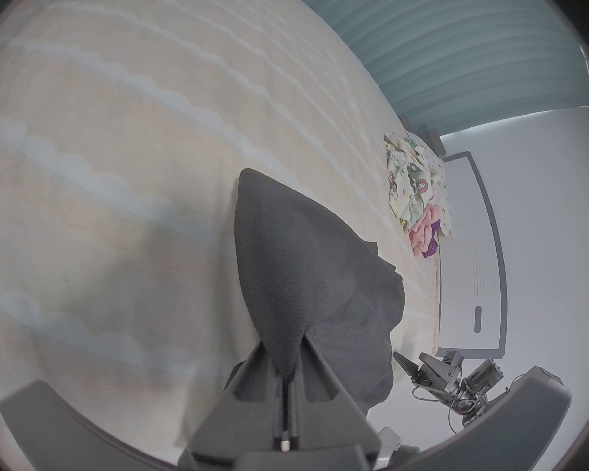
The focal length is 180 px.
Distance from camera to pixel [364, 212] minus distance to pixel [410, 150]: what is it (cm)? around -17.1 cm
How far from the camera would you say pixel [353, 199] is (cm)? around 23.9 cm
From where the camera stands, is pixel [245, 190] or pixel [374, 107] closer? pixel [245, 190]
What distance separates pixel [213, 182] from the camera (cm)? around 10.6 cm
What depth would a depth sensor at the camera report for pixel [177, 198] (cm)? around 8.9 cm
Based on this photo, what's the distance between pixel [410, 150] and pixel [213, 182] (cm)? around 54.5 cm
